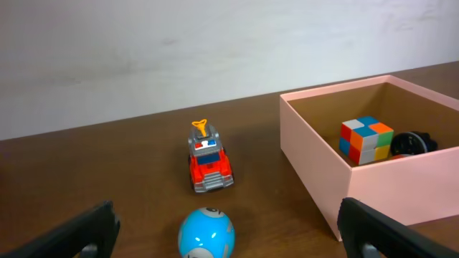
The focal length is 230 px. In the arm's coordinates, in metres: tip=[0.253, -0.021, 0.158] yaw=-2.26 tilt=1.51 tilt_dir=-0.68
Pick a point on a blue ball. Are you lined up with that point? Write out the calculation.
Blue ball: at (206, 233)
Where the gripper would land if it went straight down: below the image
Gap right in the image ~ -0.038 m
Gap up in the image ~ 0.080 m
Image right, in the arm's axes = (cos(yaw), sin(yaw)) = (cos(-2.26), sin(-2.26)) = (-0.636, -0.772)
Image up, in the arm's axes = (-sin(yaw), cos(yaw)) = (0.772, -0.636)
Move = gap right * image right + gap up * image up = -0.038 * (-0.636, -0.772) + 0.080 * (0.772, -0.636) = (0.086, -0.022) m
Goal = tip + move = (0.253, -0.021) + (0.086, -0.022) = (0.339, -0.043) m
Distance to move = sqrt(0.086**2 + (-0.022)**2) = 0.089 m
Lined up (within 0.02 m)? 0.089 >= 0.02, so no
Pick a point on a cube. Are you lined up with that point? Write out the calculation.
Cube: at (366, 140)
Where the gripper would land if it went straight down: below the image
Gap right in the image ~ 0.180 m
Gap up in the image ~ 0.214 m
Image right, in the arm's axes = (cos(yaw), sin(yaw)) = (cos(-2.26), sin(-2.26)) = (-0.636, -0.772)
Image up, in the arm's axes = (-sin(yaw), cos(yaw)) = (0.772, -0.636)
Move = gap right * image right + gap up * image up = 0.180 * (-0.636, -0.772) + 0.214 * (0.772, -0.636) = (0.051, -0.275) m
Goal = tip + move = (0.253, -0.021) + (0.051, -0.275) = (0.304, -0.296) m
Distance to move = sqrt(0.051**2 + (-0.275)**2) = 0.280 m
Lined up (within 0.02 m)? 0.280 >= 0.02, so no
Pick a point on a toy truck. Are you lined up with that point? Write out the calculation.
Toy truck: at (211, 171)
Where the gripper would land if it went straight down: below the image
Gap right in the image ~ -0.043 m
Gap up in the image ~ 0.191 m
Image right, in the arm's axes = (cos(yaw), sin(yaw)) = (cos(-2.26), sin(-2.26)) = (-0.636, -0.772)
Image up, in the arm's axes = (-sin(yaw), cos(yaw)) = (0.772, -0.636)
Move = gap right * image right + gap up * image up = -0.043 * (-0.636, -0.772) + 0.191 * (0.772, -0.636) = (0.175, -0.088) m
Goal = tip + move = (0.253, -0.021) + (0.175, -0.088) = (0.428, -0.109) m
Distance to move = sqrt(0.175**2 + (-0.088)**2) = 0.196 m
Lined up (within 0.02 m)? 0.196 >= 0.02, so no
